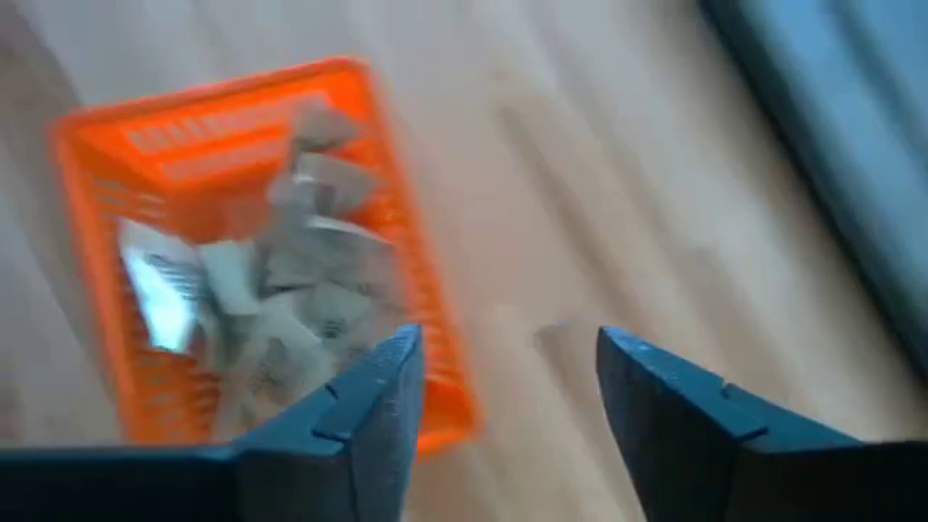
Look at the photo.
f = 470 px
Q: In the wrist camera, up or down from the end effector centerline, how far is the orange bin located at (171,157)? A rough figure will do.
A: up 1 inch
Q: Does the orange bin lie left or right of the jaws?
A: left
Q: Tell me the along-axis distance from the gripper's tips to the orange bin. A rough figure will do.
A: ~4 inches
